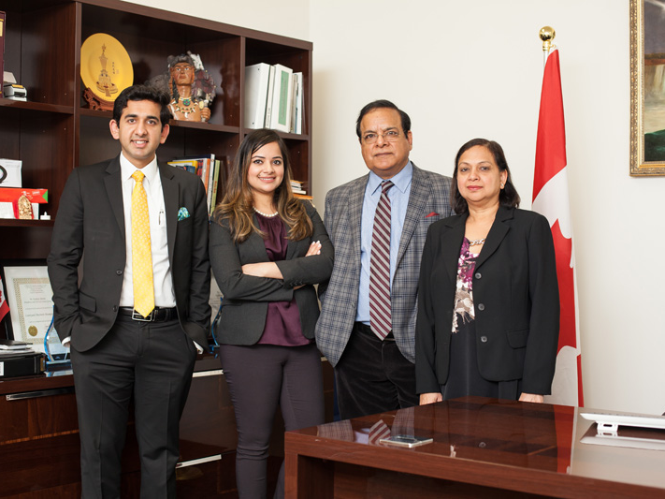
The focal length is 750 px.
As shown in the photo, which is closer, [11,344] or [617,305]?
[11,344]

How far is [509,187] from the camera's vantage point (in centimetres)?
252

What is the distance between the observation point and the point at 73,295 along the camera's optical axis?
2570mm

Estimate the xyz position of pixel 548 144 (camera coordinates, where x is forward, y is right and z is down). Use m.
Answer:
(3.22, 0.92, -0.44)

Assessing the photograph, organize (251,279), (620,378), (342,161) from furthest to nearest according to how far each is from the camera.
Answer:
(342,161) > (620,378) > (251,279)

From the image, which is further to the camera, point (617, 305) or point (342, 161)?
point (342, 161)

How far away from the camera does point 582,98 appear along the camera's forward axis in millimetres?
3397

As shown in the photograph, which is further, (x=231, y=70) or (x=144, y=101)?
(x=231, y=70)

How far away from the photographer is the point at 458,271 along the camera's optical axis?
2.39 metres

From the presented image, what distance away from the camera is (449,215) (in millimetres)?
2742

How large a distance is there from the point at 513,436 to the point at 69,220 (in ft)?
5.72

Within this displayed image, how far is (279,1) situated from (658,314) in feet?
8.56

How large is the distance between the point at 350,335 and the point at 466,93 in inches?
66.3

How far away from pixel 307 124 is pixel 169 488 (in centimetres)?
193

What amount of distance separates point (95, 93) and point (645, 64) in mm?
2309

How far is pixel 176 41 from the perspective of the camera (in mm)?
3677

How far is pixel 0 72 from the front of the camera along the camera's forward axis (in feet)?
9.08

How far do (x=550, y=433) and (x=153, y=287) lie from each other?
154cm

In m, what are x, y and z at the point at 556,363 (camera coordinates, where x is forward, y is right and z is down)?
(3.17, 0.94, 0.48)

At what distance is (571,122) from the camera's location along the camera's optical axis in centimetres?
342

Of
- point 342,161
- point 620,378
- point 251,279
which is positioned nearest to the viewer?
point 251,279

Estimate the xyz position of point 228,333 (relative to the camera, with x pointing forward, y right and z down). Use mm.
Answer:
(2608, -360, 292)

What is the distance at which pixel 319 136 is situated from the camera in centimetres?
439
